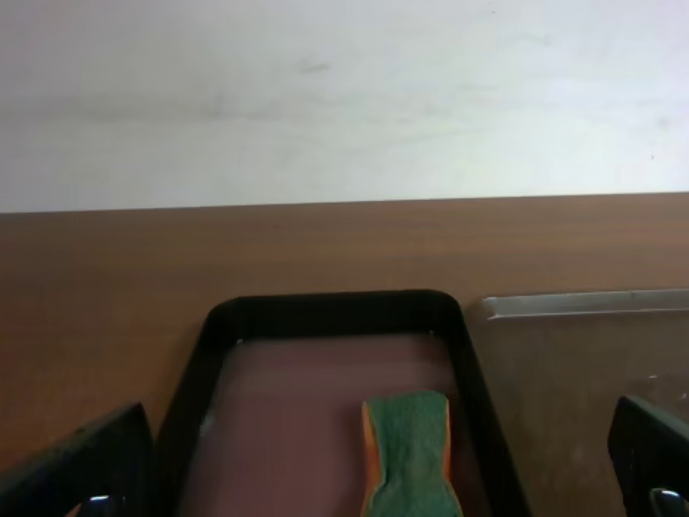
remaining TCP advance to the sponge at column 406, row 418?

It's 136 mm.

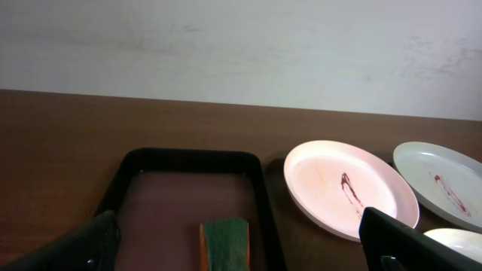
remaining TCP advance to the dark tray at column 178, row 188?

It's 205 mm.

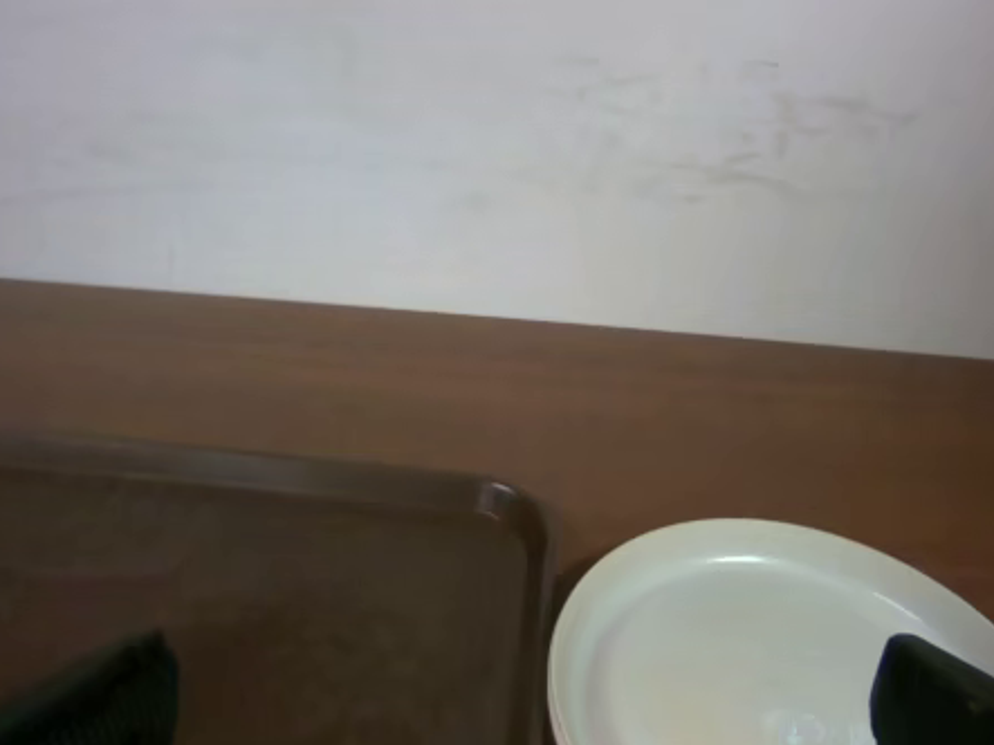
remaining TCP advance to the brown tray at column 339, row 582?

It's 207 mm.

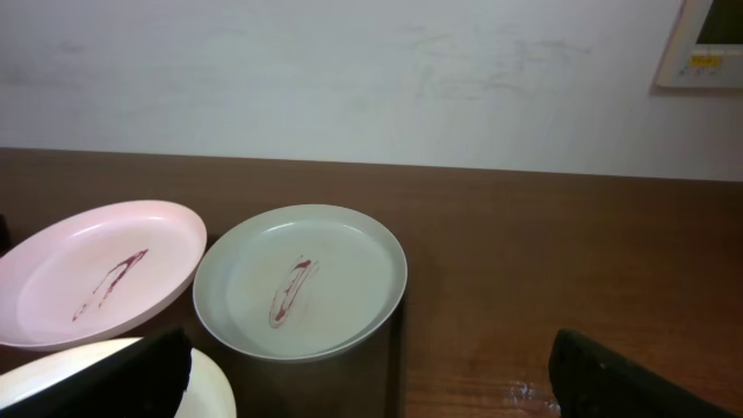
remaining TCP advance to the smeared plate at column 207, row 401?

It's 97 mm.

